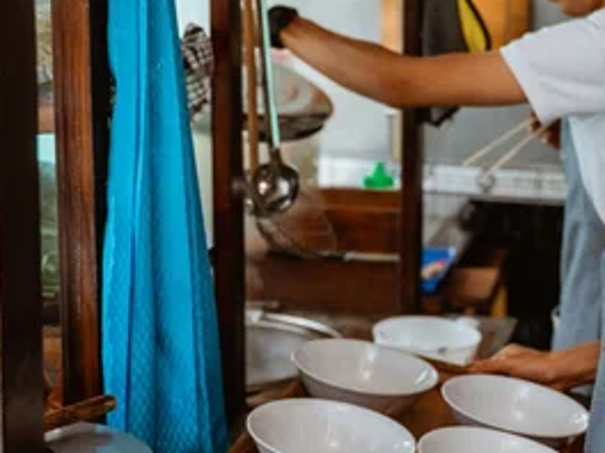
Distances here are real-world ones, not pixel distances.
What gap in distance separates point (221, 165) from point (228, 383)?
0.40 m

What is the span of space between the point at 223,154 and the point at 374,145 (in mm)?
2213

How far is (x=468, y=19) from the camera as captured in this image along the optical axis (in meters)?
3.40

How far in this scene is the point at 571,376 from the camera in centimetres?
210

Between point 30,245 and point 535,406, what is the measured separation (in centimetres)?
104

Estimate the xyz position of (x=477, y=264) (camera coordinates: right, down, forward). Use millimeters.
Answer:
(597, 129, 4474)

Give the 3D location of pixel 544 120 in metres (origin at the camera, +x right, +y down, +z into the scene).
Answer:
(0.45, -0.20, 2.40)

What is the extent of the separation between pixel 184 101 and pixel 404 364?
0.57 meters

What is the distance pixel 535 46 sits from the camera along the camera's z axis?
2.39 m

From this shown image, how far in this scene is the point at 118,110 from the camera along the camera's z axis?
1.78 m

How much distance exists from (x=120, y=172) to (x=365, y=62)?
933mm

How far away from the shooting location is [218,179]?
2.24 meters

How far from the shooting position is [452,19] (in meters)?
3.12

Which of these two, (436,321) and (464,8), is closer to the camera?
(436,321)

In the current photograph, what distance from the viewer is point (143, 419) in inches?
73.3

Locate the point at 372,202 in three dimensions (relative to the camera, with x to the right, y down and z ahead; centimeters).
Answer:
(20, -7, 369)

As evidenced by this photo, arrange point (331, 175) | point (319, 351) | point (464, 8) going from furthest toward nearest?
point (331, 175) > point (464, 8) > point (319, 351)

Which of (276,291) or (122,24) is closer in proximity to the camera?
(122,24)

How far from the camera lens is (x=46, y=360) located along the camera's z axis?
6.87 feet

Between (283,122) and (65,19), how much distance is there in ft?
4.87

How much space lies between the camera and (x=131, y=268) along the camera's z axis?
1796mm

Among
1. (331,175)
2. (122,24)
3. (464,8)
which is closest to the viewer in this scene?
(122,24)
